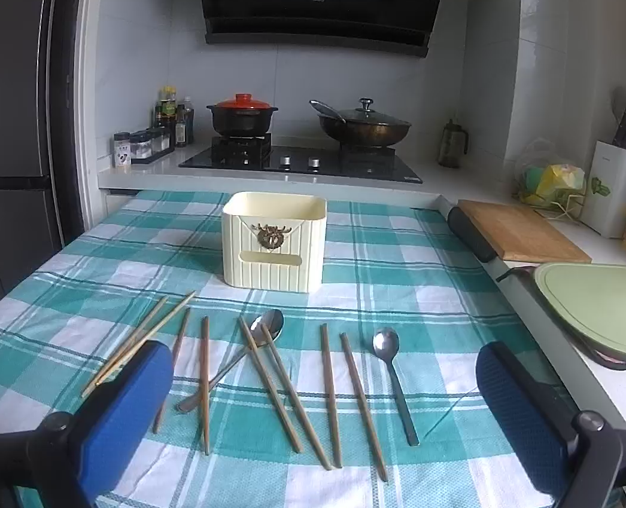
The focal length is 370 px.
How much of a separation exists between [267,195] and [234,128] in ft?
2.065

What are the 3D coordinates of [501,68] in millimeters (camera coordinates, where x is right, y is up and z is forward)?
(620, 604, 981)

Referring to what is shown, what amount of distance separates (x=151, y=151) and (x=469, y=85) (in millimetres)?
1232

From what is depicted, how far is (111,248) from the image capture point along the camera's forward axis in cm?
67.8

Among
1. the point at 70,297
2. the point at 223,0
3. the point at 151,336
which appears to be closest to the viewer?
the point at 151,336

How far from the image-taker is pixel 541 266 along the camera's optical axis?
0.552m

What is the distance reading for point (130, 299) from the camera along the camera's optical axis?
528 mm

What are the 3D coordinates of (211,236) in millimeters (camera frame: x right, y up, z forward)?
(-216, 35, 762)

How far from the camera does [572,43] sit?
2.600ft

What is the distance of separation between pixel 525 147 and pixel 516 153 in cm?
3.7

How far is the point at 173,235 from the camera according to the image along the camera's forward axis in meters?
0.755

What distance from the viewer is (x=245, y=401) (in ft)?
1.239

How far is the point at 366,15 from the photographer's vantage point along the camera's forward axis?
1.141m

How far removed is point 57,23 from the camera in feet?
2.351

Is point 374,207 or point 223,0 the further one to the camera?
point 223,0

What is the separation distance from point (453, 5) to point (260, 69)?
88.0 cm

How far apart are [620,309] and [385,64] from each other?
4.209 ft

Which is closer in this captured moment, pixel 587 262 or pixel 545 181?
pixel 587 262

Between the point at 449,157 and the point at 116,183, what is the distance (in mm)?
1222

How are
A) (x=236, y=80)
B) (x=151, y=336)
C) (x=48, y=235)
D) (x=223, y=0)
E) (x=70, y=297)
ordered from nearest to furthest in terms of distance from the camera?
(x=151, y=336)
(x=70, y=297)
(x=48, y=235)
(x=223, y=0)
(x=236, y=80)

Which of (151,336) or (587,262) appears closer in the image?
(151,336)

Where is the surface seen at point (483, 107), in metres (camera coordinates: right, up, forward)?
(0.613, 0.522, 1.143)

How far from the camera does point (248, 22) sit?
1.185m
